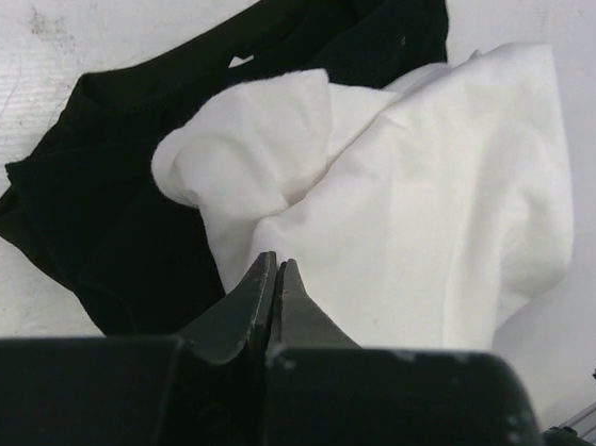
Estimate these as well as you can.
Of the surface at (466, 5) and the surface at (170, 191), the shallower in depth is the surface at (170, 191).
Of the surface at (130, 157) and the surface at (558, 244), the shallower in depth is the surface at (130, 157).
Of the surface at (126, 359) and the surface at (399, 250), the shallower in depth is the surface at (126, 359).
